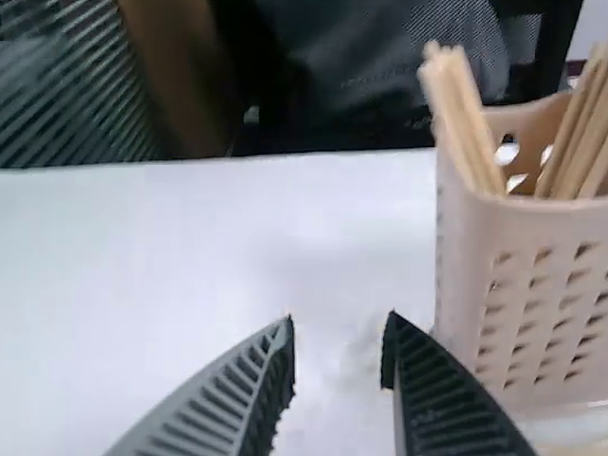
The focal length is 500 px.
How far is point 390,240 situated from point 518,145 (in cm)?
18.1

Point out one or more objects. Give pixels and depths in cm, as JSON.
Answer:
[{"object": "dark chair", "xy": [332, 48], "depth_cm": 69.6}, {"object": "basket", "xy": [556, 292], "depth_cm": 20.6}]

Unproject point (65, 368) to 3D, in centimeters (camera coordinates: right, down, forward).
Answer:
(-16.1, 9.5, 34.5)

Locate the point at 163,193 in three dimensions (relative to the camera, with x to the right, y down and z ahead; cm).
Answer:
(-14.0, -3.5, 50.5)

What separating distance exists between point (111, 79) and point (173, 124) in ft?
0.747

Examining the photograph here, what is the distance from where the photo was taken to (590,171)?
199 millimetres

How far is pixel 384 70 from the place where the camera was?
27.71 inches

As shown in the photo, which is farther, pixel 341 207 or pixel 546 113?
pixel 341 207

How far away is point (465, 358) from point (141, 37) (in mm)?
971

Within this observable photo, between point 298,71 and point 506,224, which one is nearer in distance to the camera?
point 506,224

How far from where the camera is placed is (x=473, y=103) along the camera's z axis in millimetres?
215

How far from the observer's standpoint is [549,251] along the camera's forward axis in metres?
0.190

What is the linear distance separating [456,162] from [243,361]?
12.4 centimetres

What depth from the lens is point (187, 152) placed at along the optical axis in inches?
47.54

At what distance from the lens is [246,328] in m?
0.351

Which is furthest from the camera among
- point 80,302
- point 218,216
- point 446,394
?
point 218,216

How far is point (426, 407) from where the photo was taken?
93mm

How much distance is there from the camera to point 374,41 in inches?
26.80
